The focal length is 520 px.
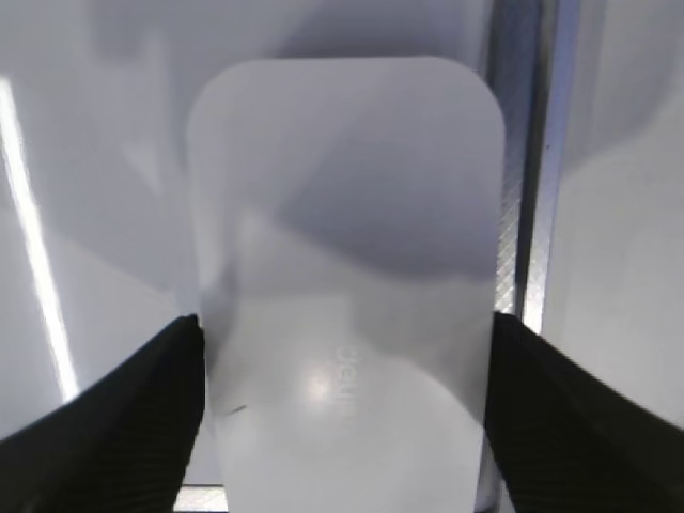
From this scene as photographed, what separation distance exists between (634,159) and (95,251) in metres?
0.160

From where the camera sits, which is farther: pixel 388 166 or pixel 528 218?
pixel 528 218

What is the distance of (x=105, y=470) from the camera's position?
0.075 m

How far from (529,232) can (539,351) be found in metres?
0.064

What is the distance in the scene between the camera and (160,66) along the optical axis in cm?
14.1

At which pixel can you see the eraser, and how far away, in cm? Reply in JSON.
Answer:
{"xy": [342, 204], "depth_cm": 9.8}

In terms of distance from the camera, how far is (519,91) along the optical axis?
0.140 metres

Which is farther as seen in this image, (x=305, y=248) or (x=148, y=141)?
(x=148, y=141)

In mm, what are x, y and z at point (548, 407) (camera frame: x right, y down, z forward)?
(32, 27, 84)

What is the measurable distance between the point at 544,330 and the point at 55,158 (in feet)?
0.517

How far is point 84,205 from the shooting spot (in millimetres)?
156

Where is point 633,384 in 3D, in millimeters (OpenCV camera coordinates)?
(96, 49, 177)

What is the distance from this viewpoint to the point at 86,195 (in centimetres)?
15.4

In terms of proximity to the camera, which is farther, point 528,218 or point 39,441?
point 528,218

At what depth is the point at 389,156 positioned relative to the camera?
9.5cm

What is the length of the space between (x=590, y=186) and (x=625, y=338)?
0.178ft

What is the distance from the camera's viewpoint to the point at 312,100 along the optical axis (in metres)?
0.092

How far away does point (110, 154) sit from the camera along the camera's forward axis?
0.491 ft
